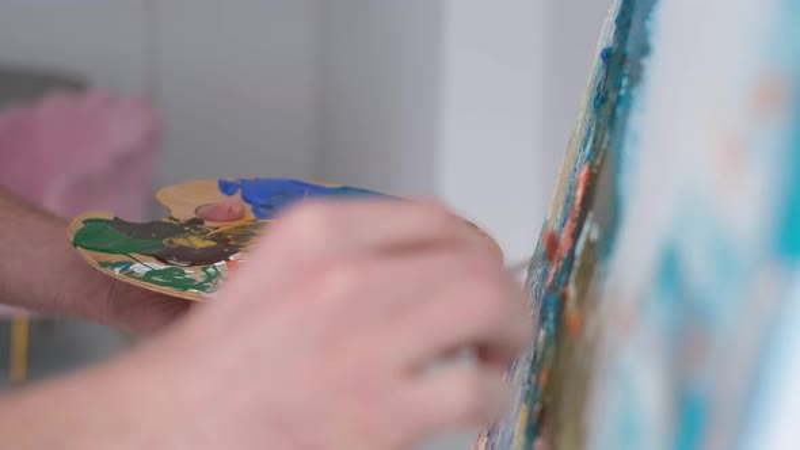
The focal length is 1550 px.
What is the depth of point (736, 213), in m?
0.758
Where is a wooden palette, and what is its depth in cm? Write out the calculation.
Position in the image: (187, 236)
Endpoints: (90, 260), (476, 228)
Size in the image = √((476 - 90)² + (260 - 228)²) = 387 px
True size ≈ 27.0 cm
Distance = focal length · true size / size in the image = 1550 · 27.0 / 387 = 108.1 cm
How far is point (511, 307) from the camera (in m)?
0.706
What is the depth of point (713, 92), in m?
0.787
